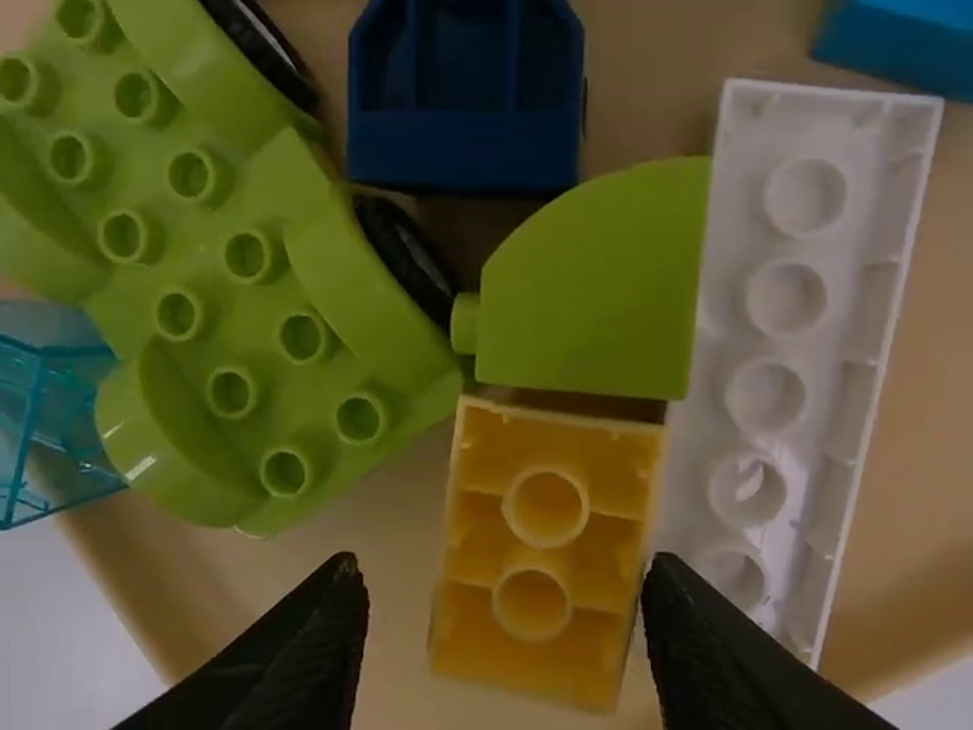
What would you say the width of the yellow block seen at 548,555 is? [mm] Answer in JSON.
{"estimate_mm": 27}
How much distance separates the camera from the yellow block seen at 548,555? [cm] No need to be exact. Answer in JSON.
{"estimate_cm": 8}
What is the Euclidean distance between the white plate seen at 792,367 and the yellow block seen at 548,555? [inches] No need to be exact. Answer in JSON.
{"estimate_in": 2}
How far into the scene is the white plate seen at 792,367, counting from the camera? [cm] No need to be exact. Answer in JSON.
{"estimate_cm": 10}
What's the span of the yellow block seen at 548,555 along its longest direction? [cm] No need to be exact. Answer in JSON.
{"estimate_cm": 4}
